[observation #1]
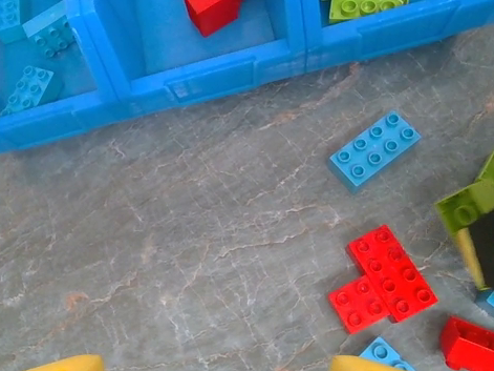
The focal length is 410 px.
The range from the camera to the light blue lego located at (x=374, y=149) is 31.8 cm.
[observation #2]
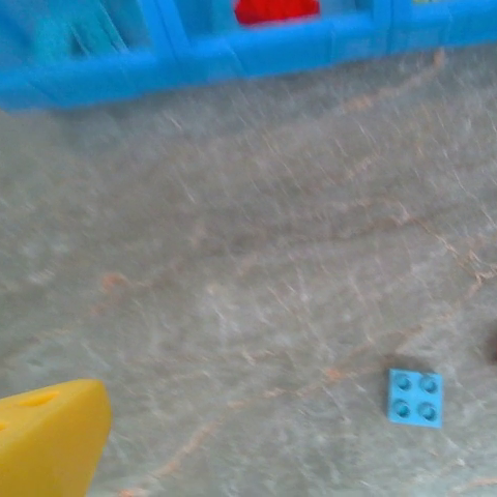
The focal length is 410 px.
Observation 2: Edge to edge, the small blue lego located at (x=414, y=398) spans 3.4 cm.
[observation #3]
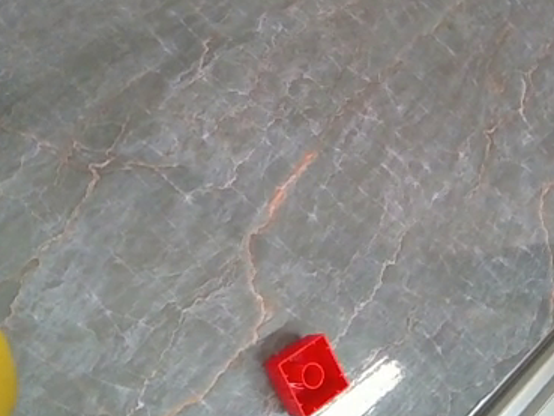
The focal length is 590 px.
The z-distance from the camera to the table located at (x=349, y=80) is 41.3 cm.
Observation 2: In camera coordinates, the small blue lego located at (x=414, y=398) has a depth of 25.4 cm.
